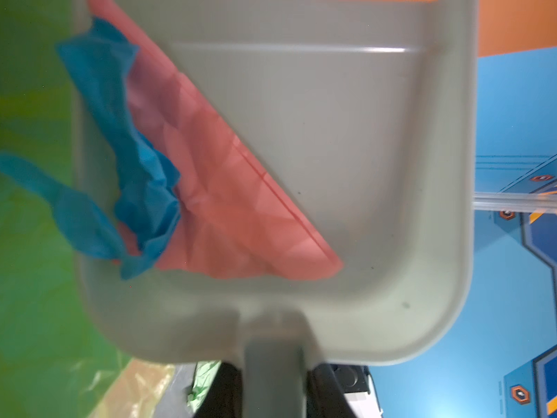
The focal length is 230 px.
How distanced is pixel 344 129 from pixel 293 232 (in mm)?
39

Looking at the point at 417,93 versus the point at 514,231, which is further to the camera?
the point at 514,231

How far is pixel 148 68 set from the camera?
74 mm

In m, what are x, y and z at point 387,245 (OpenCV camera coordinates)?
(0.041, 0.013, 0.090)

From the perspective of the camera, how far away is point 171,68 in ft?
0.247

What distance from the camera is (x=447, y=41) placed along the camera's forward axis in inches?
2.91

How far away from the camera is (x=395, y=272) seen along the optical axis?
0.292 feet

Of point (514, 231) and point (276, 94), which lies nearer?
point (276, 94)

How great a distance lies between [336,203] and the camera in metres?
0.088

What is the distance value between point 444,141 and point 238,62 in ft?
0.241

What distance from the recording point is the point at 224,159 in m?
0.081

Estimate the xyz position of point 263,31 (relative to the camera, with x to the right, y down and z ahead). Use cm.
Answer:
(-0.5, -5.5, 7.7)

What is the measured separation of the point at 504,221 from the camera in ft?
2.418

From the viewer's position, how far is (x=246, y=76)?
0.081m

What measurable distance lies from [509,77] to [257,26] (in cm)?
51.7

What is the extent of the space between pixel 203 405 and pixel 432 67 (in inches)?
4.61
